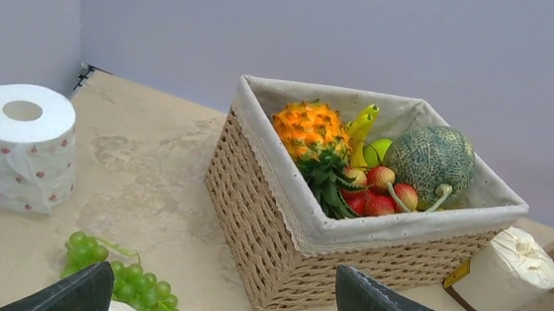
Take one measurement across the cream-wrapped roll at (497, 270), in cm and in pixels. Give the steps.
True size ~ 9.5 cm
Edge pixels: (481, 252), (526, 303)
Size in pixels = sqrt((526 - 481)**2 + (303 - 252)**2) = 68 px
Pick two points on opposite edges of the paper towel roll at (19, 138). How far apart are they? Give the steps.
True size ~ 15.0 cm
Edge pixels: (19, 84), (19, 210)
Size in pixels = 210 - 84 = 126 px
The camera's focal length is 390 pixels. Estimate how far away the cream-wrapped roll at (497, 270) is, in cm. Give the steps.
Depth = focal length * true size / size in pixels = 390 * 9.5 / 68 = 54.5 cm
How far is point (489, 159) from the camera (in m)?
0.788
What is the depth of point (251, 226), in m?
0.480
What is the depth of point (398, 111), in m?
0.631
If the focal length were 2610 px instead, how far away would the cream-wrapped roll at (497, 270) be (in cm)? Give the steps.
Depth = focal length * true size / size in pixels = 2610 * 9.5 / 68 = 364.6 cm
